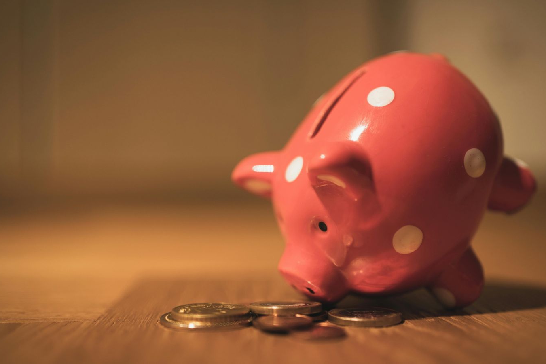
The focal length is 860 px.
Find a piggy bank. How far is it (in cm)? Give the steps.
Position in the image: (390, 182)
Edges: (278, 265), (493, 112)
Size in the image = √((493 - 278)² + (265 - 112)²) = 264 px
Actual size ≈ 8.4 cm
Distance = focal length × actual size / size in the image = 860 × 8.4 / 264 = 27.4 cm
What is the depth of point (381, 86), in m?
0.282
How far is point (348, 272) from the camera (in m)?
0.280
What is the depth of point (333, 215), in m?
0.271
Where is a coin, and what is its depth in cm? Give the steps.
Position in the image: (204, 324)
Edges: (160, 323), (249, 324)
Size in the image = √((249 - 160)² + (324 - 323)²) = 89 px
Actual size ≈ 2.7 cm
Distance = focal length × actual size / size in the image = 860 × 2.7 / 89 = 26.1 cm
